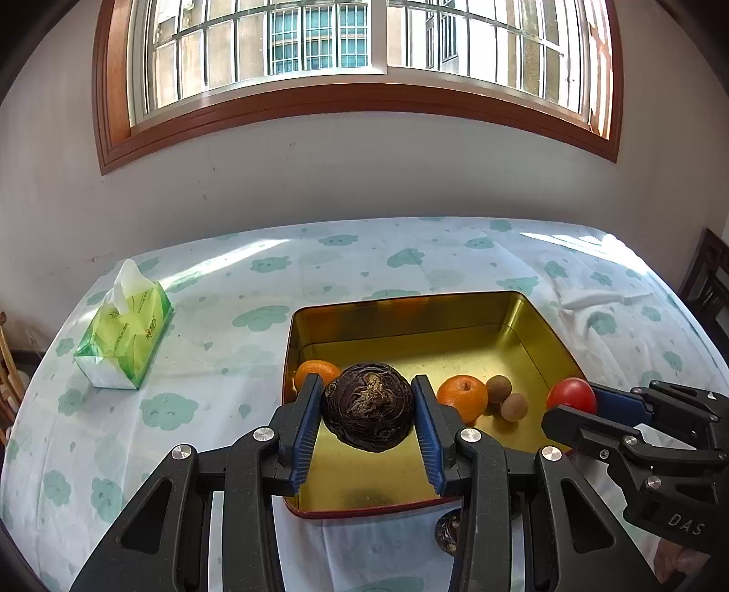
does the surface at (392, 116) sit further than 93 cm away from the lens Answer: no
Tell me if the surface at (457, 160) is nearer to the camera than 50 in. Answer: yes
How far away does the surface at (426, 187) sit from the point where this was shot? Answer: It's roughly 60.8 cm from the lens.
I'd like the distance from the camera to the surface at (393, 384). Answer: About 10.5 cm.
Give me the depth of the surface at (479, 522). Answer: The camera is 4.6 cm from the surface at (479, 522).
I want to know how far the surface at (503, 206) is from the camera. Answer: Around 64.8 cm.
